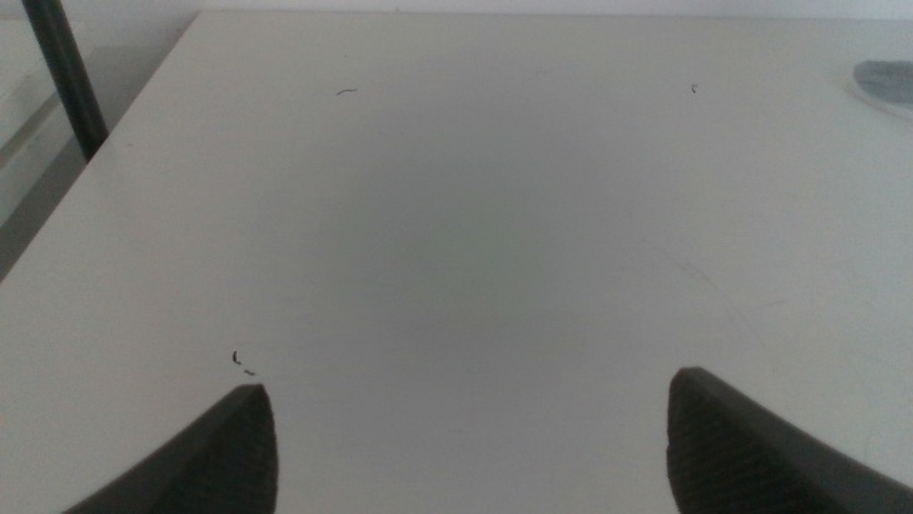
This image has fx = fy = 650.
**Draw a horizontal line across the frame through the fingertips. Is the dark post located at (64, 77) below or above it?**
Above.

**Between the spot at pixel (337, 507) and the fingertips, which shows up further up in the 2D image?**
The fingertips.

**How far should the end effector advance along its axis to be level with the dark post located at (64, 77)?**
28.9 cm.

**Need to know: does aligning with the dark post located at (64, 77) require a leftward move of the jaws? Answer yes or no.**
Yes.

